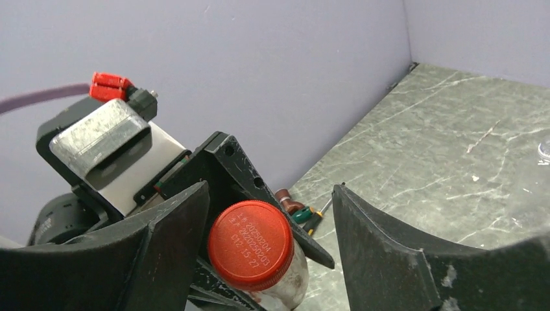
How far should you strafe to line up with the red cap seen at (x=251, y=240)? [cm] Best guess: 0.6 cm to the left.
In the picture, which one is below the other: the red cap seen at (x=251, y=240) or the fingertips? In the picture, the red cap seen at (x=251, y=240) is below the fingertips.
